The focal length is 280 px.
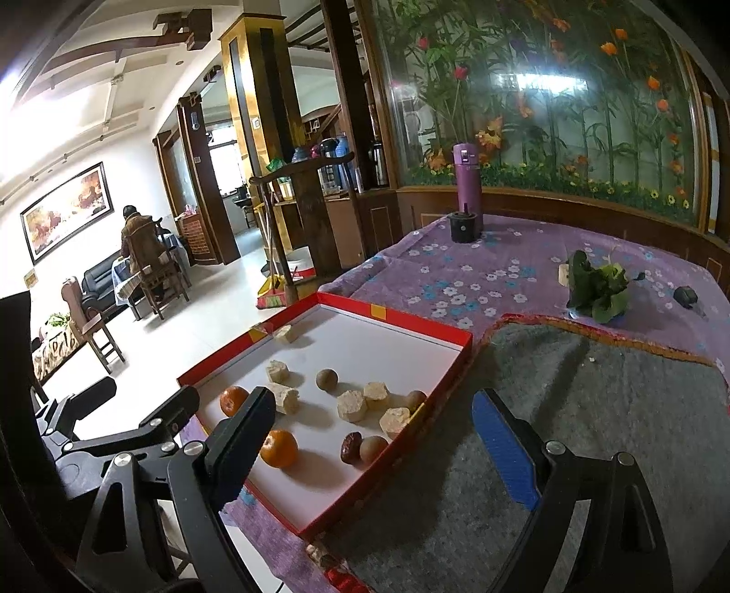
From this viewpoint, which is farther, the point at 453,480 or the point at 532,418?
the point at 532,418

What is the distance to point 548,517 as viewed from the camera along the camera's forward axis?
4.3 cm

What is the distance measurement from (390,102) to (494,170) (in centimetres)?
70.8

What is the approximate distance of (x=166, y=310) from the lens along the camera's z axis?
258.4cm

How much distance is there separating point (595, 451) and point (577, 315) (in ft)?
0.72

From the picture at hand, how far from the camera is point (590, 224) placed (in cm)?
98.0

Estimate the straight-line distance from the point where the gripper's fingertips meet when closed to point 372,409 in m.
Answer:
0.13

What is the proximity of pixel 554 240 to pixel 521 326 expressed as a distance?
397mm

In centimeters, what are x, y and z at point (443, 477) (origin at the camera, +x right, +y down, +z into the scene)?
(5.5, 12.6, 18.4)

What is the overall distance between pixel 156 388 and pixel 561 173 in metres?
2.73

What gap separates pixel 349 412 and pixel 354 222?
1480 mm

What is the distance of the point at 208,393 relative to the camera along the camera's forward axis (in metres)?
0.30

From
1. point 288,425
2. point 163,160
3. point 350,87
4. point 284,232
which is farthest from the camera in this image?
point 163,160

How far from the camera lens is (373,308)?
0.38 meters

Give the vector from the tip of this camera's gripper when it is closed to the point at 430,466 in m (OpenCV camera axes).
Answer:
(0.045, 0.084, 0.066)

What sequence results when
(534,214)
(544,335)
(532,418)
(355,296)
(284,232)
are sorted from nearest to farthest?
(532,418)
(544,335)
(355,296)
(534,214)
(284,232)

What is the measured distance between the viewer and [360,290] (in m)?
0.48

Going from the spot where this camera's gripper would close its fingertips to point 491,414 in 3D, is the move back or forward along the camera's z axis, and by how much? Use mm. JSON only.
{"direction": "back", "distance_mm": 35}

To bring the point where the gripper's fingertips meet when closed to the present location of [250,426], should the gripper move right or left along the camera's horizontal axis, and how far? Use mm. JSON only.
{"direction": "left", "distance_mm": 43}

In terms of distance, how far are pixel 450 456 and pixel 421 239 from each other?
0.53 meters

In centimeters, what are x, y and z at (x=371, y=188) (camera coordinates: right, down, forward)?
(-0.8, -78.6, 164.3)

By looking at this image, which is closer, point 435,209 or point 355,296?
point 355,296

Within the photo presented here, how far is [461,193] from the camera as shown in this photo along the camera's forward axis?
0.62m

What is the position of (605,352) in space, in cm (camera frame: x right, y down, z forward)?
(27.7, 4.6, 24.7)

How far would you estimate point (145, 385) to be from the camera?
1.49 meters

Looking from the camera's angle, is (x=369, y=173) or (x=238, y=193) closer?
(x=369, y=173)

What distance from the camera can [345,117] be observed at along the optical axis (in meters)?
1.40
